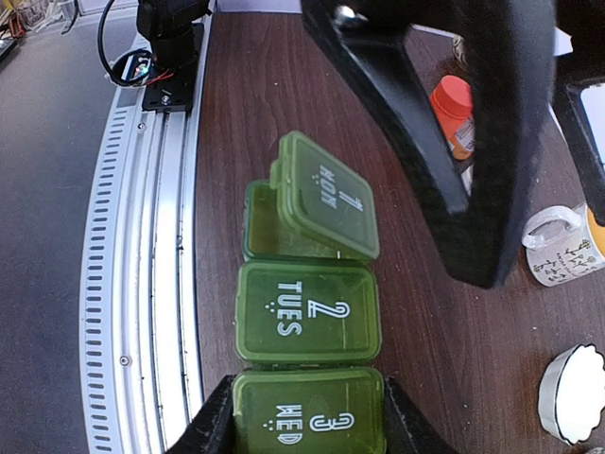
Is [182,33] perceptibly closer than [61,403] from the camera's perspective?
No

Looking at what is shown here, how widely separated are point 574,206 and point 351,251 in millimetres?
602

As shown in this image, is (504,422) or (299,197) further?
(504,422)

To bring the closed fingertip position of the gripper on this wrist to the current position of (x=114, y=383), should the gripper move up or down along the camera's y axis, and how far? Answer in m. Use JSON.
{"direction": "down", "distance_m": 0.099}

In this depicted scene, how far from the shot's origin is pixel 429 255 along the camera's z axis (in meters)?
0.355

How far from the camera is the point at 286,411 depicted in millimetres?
69

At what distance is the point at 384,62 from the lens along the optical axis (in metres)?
0.070

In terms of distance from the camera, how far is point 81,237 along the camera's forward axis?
0.292 metres

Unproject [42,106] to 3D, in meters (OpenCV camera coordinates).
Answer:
(-0.400, -0.178, 0.345)

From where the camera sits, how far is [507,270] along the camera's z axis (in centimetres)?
6.0

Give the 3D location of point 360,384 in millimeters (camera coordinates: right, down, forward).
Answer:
(14, 41, 74)

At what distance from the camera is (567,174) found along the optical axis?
475 mm

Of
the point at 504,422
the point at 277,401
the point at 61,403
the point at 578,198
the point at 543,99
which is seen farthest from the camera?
the point at 578,198

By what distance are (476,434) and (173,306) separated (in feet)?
1.196

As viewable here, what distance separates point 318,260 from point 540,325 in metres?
0.431

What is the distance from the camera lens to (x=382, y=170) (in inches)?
15.32

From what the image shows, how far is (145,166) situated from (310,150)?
0.319 meters

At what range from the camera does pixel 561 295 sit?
0.369m

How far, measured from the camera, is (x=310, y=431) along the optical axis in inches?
2.67

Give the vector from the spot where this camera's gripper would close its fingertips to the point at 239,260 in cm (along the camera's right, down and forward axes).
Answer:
(-7.0, -1.8, 22.5)

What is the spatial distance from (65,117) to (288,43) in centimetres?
36.0

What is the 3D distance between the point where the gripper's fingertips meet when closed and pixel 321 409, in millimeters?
24

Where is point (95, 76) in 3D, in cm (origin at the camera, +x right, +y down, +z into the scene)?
(-32.2, -22.6, 37.9)

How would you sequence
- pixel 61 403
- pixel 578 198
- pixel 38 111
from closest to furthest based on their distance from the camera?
pixel 61 403 → pixel 38 111 → pixel 578 198

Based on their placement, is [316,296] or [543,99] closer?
[543,99]

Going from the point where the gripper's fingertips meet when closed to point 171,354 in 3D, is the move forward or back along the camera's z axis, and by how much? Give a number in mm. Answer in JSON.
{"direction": "forward", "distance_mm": 177}

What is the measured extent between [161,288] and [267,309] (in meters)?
0.256
